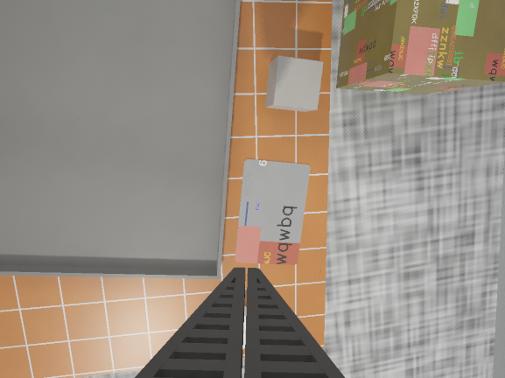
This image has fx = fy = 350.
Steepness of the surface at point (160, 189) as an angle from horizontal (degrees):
0 deg
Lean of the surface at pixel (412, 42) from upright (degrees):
90 deg
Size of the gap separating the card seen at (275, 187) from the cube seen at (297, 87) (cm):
4.0 cm
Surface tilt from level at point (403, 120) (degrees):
0 deg
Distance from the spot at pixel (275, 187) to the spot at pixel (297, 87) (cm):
8.0 cm
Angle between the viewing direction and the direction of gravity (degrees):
13 deg
